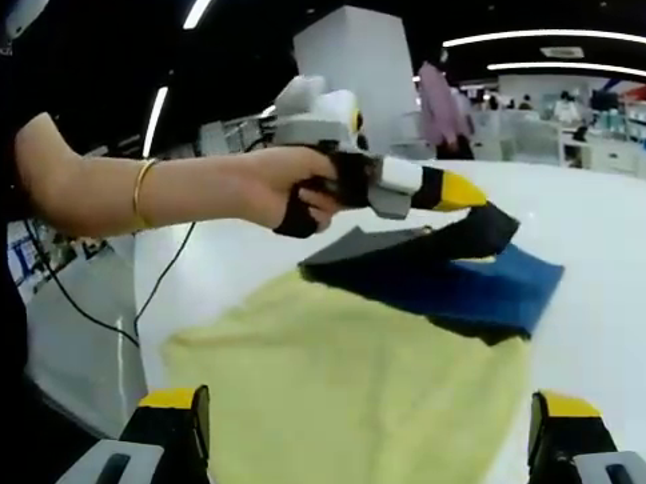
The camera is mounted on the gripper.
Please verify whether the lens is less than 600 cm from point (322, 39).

Yes

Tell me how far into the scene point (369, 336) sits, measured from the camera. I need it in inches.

10.0 in

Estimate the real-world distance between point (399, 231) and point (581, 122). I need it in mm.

6073 mm

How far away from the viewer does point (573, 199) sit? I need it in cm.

43.0 cm

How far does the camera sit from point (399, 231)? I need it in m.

0.469 m

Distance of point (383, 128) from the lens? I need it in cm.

295.9 cm

